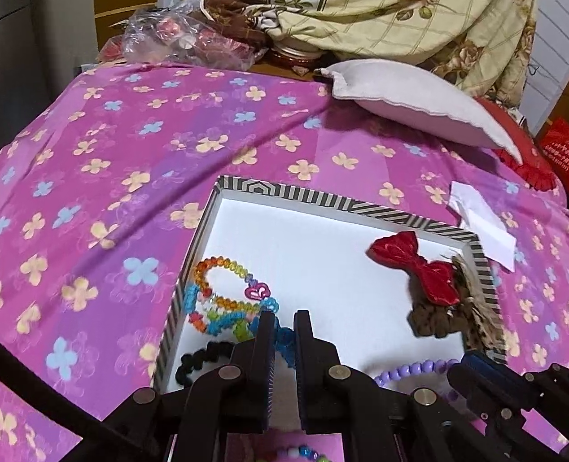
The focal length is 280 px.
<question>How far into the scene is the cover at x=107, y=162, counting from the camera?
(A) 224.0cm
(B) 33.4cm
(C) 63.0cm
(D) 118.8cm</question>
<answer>B</answer>
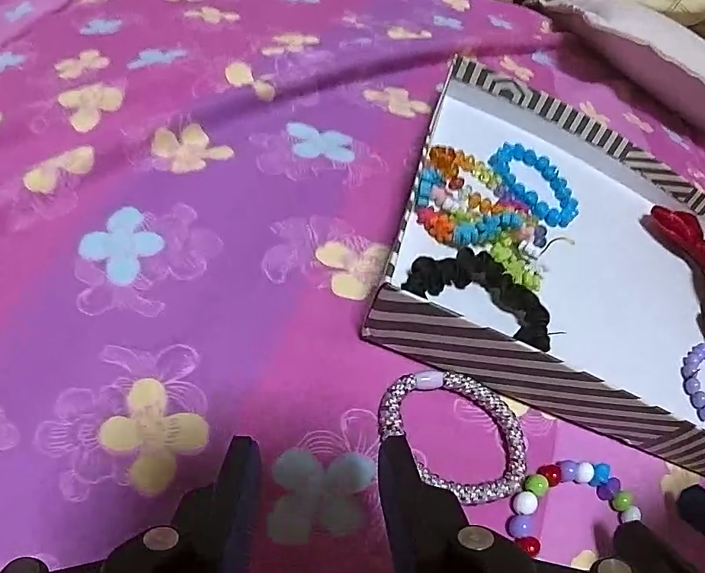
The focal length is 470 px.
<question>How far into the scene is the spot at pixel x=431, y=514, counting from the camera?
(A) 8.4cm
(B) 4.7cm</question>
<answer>A</answer>
